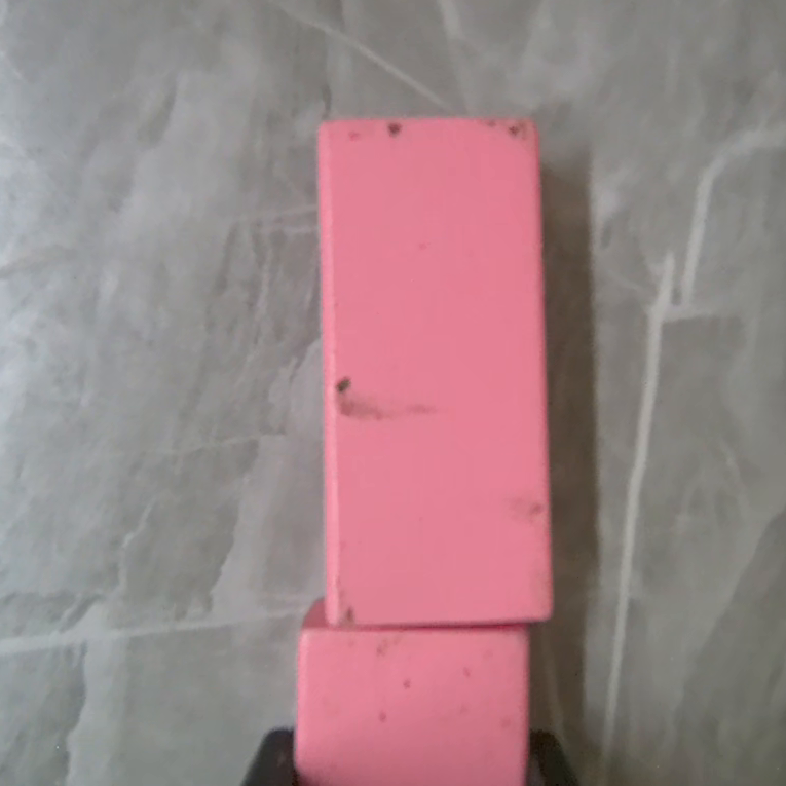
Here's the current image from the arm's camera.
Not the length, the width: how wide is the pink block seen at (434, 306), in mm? ~27 millimeters
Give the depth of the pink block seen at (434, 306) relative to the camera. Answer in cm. ~8.7 centimeters
